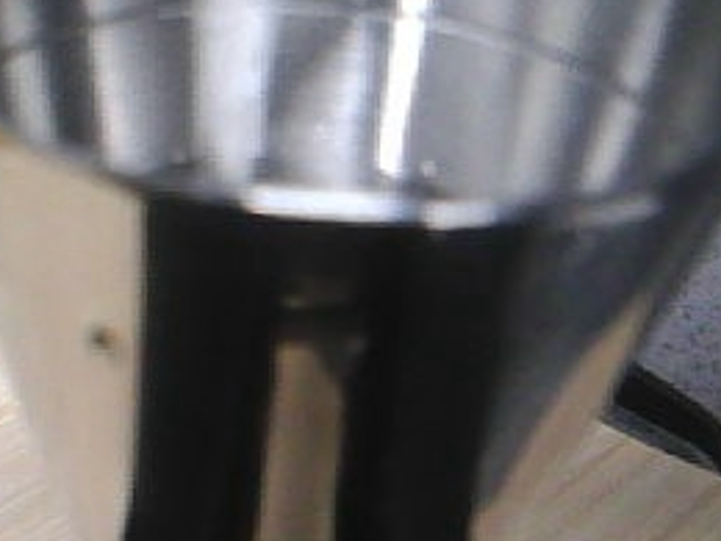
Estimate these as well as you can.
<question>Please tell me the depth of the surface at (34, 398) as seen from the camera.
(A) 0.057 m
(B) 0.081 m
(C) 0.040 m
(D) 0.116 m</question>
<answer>B</answer>
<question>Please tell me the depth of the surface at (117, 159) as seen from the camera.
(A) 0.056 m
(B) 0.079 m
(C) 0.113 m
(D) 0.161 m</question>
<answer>C</answer>
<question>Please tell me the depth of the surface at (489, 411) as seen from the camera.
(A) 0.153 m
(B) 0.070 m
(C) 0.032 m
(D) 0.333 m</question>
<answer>B</answer>
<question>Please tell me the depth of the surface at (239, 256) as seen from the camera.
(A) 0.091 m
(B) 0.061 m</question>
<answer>B</answer>
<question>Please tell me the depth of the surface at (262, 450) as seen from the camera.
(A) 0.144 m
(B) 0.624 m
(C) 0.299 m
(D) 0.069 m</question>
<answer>D</answer>
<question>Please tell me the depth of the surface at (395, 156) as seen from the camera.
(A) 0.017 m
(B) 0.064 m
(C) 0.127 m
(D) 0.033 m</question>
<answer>C</answer>
